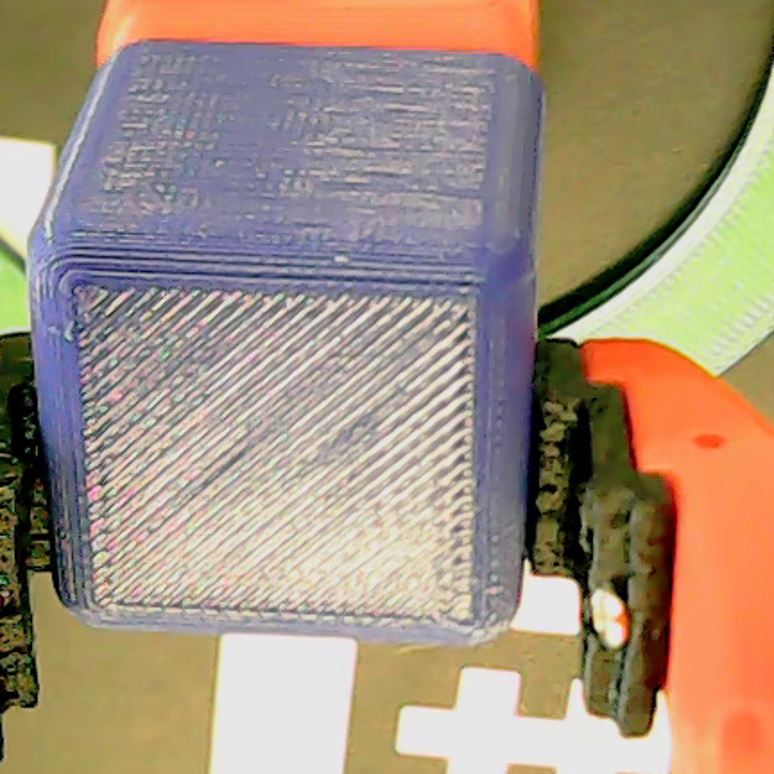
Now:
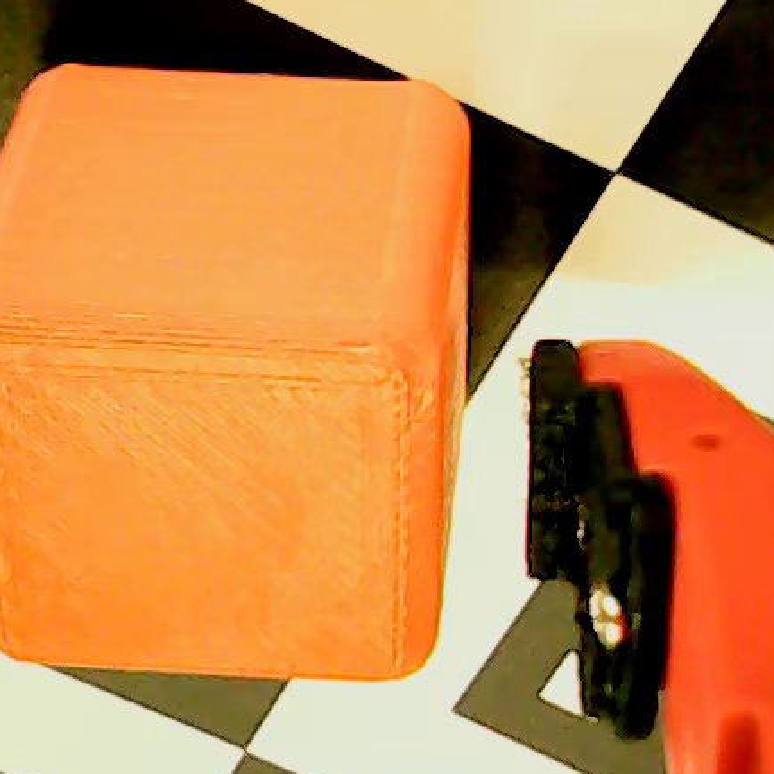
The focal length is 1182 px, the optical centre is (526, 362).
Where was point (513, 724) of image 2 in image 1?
out of view
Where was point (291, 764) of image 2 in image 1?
out of view
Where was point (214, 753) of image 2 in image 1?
out of view
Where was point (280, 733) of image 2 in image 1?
out of view
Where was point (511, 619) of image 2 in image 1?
out of view
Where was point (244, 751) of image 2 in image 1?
out of view
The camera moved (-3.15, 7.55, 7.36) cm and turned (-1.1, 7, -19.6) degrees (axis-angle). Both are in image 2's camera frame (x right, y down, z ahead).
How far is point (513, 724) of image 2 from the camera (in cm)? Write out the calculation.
In image 1: out of view, so can't triangulate
Estimated depth ≈ 7.4 cm
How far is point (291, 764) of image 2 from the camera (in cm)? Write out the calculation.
In image 1: out of view, so can't triangulate
Estimated depth ≈ 7.6 cm
